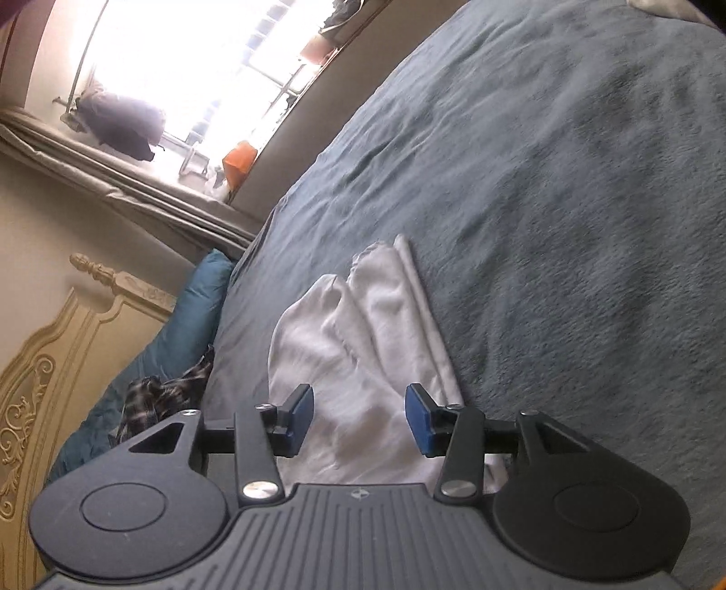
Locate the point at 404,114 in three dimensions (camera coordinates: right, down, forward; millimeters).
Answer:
(71, -323, 488)

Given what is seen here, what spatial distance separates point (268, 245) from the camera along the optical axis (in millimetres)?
874

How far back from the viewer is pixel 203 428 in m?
0.083

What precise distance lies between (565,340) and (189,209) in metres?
1.792

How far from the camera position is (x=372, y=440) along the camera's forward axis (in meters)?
0.221

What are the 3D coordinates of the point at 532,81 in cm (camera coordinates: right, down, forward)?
(17.4, -23.4, 25.4)

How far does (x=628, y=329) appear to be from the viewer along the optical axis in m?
0.128

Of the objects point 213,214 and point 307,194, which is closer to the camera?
point 307,194

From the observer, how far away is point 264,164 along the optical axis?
158.0 cm

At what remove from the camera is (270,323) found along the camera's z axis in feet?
1.830

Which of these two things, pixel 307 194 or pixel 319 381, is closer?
pixel 319 381

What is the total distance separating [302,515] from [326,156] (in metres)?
0.888

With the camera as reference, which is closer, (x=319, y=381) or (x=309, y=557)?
(x=309, y=557)

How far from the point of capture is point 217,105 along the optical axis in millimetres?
1870

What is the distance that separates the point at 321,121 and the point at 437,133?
126.6 centimetres

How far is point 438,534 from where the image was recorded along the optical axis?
0.156 feet

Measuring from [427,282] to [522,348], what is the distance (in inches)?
4.24

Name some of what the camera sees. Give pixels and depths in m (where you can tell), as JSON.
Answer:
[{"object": "plaid garment", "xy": [159, 395], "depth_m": 0.697}, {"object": "blue pillow", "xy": [181, 331], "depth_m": 0.960}, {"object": "carved headboard", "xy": [49, 376]}]
